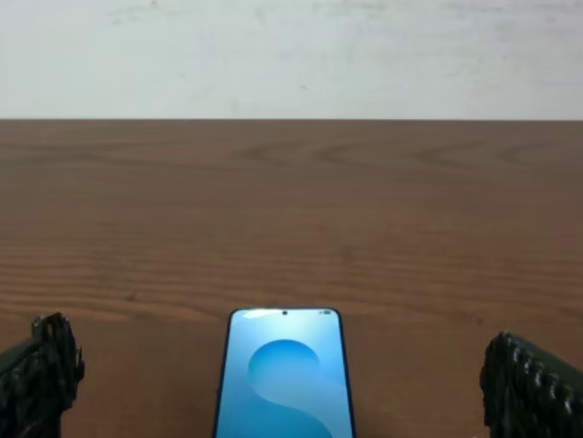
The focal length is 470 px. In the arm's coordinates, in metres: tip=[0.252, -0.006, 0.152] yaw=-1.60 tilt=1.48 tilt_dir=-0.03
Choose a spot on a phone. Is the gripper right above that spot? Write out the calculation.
Phone: pixel (285, 407)
Where the gripper would land: below the image
Gap right in the image ≈ 0.004 m
Gap up in the image ≈ 0.096 m
Image right, in the arm's axes = (cos(yaw), sin(yaw)) = (cos(-1.60), sin(-1.60)) = (-0.029, -1.000)
Image up, in the arm's axes = (-sin(yaw), cos(yaw)) = (1.000, -0.029)
Move = gap right × image right + gap up × image up = 0.004 × (-0.029, -1.000) + 0.096 × (1.000, -0.029) = (0.096, -0.007) m
New position = tip + move = (0.252, -0.006) + (0.096, -0.007) = (0.348, -0.013) m
Length of the move = √(0.096² + (-0.007)²) = 0.096 m
Lined up (within 0.02 m)? 0.096 ≥ 0.02, so no
